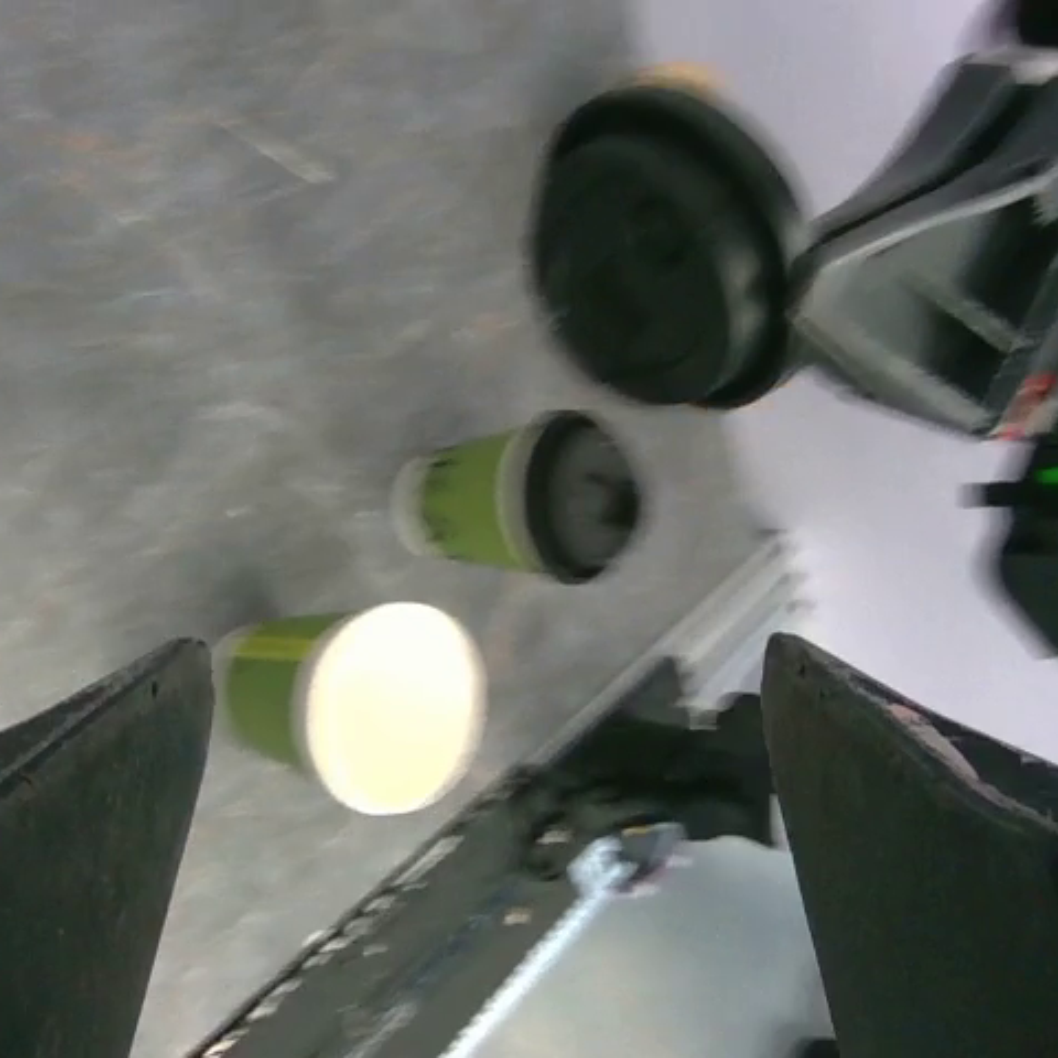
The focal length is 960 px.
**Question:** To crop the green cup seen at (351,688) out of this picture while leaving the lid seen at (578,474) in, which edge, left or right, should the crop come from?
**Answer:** left

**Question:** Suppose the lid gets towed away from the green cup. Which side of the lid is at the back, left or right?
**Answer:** left

